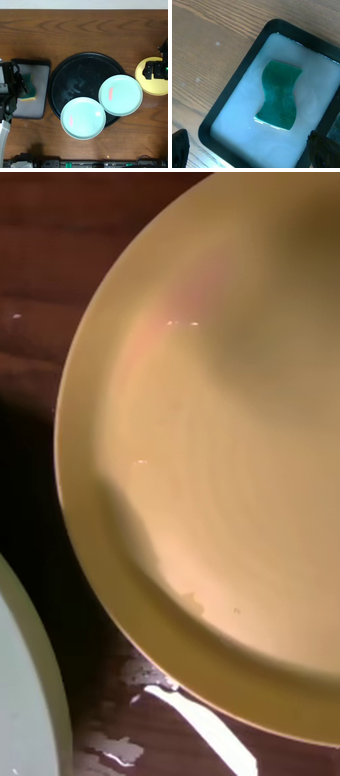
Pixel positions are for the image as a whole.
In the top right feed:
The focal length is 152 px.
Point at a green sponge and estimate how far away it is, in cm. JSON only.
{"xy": [279, 95], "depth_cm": 26.9}
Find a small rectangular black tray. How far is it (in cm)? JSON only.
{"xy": [214, 126], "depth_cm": 29.4}
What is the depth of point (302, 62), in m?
0.303
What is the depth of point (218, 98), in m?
0.271
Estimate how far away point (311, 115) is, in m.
0.282
